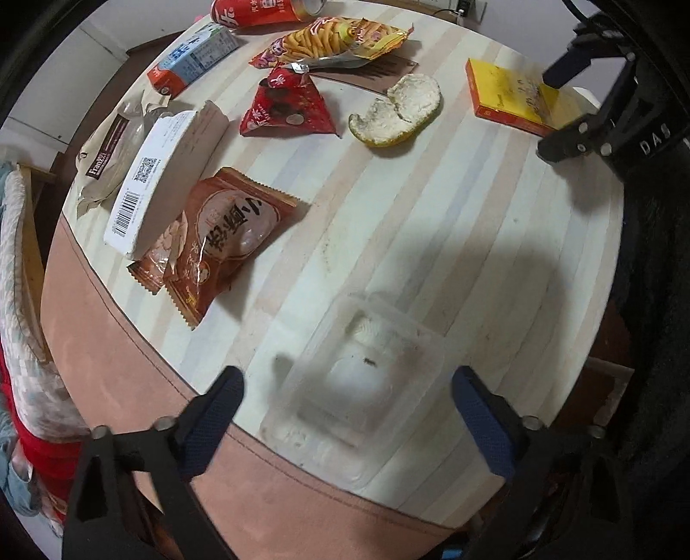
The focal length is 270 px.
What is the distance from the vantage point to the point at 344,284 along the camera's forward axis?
0.133m

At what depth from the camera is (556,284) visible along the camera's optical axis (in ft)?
0.400

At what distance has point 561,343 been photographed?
0.119m

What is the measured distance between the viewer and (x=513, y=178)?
12.8cm

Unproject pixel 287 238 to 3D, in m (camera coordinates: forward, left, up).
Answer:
(0.137, 0.032, 0.029)

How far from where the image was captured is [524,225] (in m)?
0.126

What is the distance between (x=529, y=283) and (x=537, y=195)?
0.189 ft

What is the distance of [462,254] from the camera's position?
0.421 feet

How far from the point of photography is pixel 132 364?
0.129 meters

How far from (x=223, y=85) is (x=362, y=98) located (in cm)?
12.3

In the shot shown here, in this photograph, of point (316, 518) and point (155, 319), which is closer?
point (316, 518)

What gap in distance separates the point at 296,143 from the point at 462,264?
0.120 metres

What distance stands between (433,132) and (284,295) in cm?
13.1

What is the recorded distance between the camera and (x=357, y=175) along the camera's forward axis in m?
0.136

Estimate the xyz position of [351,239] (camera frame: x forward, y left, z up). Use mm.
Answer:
(134, -2, 27)

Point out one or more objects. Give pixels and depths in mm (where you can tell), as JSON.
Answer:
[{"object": "white barcoded carton", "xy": [161, 172], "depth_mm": 126}, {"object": "pinkish-brown cloth", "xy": [129, 366], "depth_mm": 129}, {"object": "blue-and-red drink carton", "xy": [192, 60]}, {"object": "brown snack packet", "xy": [220, 237]}, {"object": "red drink can", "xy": [258, 10]}, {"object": "red triangular foil wrapper", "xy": [286, 107]}]
